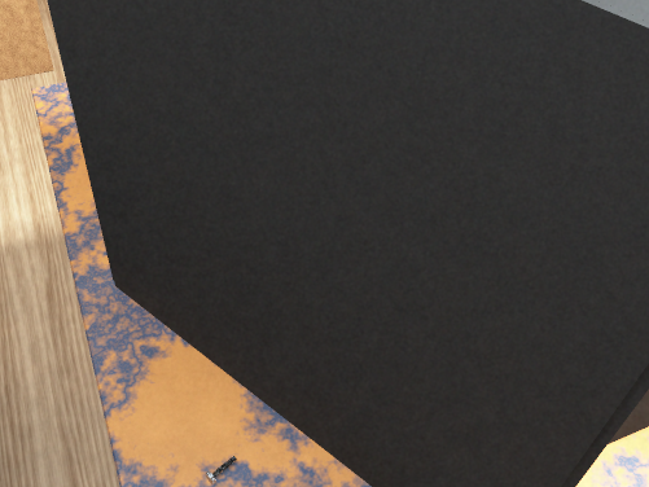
Where along the depth axis is the spot at pixel (159,320), counting from the camera in millimetres? Return JSON.

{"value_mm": 819}

whether the spot at pixel (241,341) is farther from the viewer than the spot at pixel (75,174)
Return JSON.

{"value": false}

The spot at pixel (310,439) and the spot at pixel (198,119): which of them is farther from the lens? Return JSON.

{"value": "spot at pixel (310,439)"}

How far away does the spot at pixel (289,362) sit from the point where this was shot in millimetres? Return JSON.

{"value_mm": 675}

Based on this photo, what's the distance between the spot at pixel (289,362) and the spot at pixel (87,215) in millimetres? Return JSON.

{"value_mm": 368}

Based on this photo, what's the distance between the spot at pixel (159,320) and the spot at pixel (310,439) in millimetres? Return JSON.

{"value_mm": 206}

Tell me the distance from the viewpoint to the spot at pixel (87,215). (in millimetres) Return JSON.

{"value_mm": 909}

